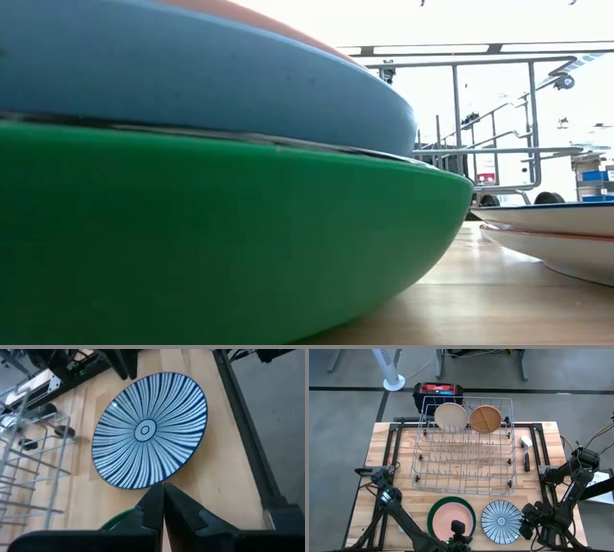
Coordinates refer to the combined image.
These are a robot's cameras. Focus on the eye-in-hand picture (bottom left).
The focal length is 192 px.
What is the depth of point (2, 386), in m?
3.277
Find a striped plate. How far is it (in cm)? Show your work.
Location: (150, 429)
Edges: (102, 478), (196, 384)
Apparent span = sqrt((196 - 102)^2 + (478 - 384)^2) = 133 px
True span: about 21.0 cm
Depth = focal length * true span / apparent span = 192 * 21.0 / 133 = 30.3 cm
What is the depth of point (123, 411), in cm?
36.6
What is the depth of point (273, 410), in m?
1.068
